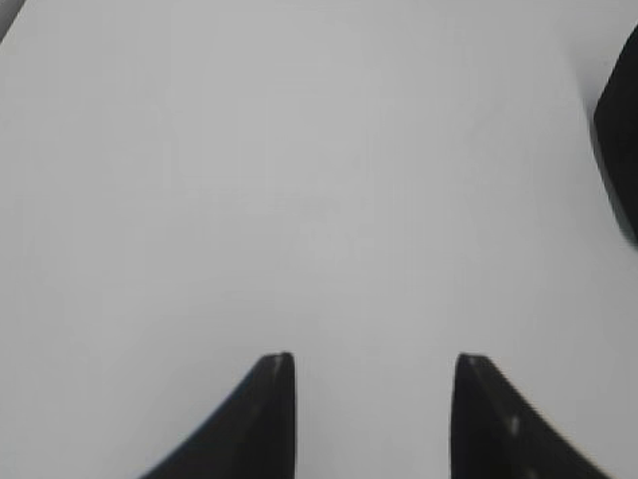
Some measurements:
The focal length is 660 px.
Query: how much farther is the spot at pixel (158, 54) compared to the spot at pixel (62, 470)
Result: around 232 millimeters
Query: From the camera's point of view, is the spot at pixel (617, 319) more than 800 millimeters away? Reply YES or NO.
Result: NO
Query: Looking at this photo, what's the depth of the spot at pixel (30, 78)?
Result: around 523 millimeters
